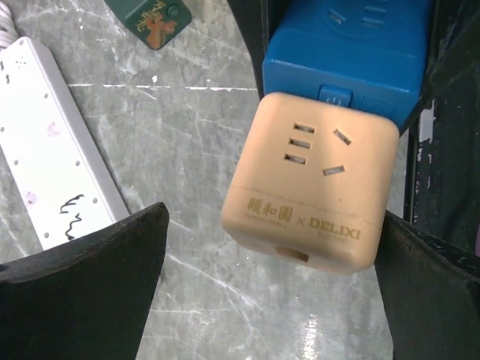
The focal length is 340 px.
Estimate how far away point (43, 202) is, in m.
0.321
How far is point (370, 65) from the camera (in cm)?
12.3
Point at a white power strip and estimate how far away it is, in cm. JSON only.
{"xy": [71, 198], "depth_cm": 31.5}
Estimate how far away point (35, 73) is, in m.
0.346
